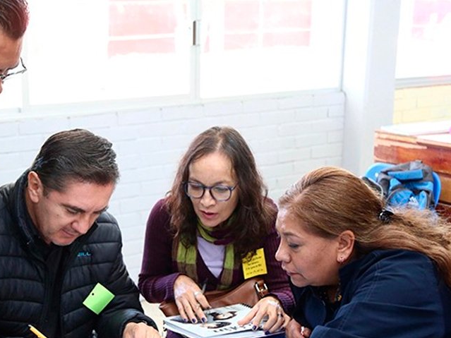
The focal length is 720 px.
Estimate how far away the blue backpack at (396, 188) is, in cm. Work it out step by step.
Opposite edges: (361, 177), (441, 184)
Real size: about 32.6 cm
Size in pixels = sqrt((441 - 361)^2 + (184 - 177)^2) = 80 px
Depth = focal length * real size / size in pixels = 720 * 32.6 / 80 = 293.4 cm
